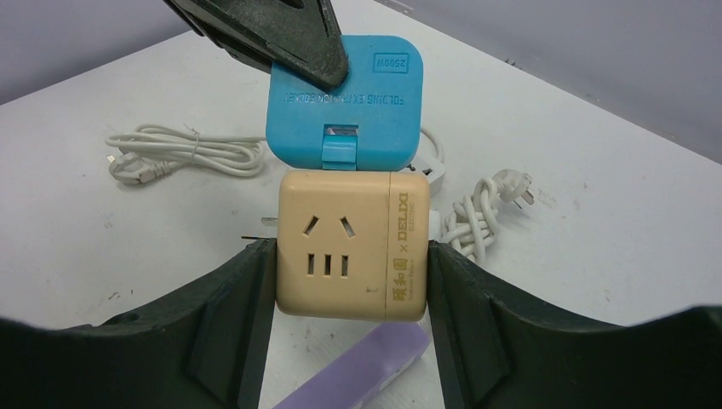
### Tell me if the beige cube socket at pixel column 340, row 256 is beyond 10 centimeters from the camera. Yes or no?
Yes.

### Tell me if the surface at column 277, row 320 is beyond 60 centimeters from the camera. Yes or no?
No.

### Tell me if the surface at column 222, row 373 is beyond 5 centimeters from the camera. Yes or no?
Yes.

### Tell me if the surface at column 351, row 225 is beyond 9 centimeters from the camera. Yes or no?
Yes.

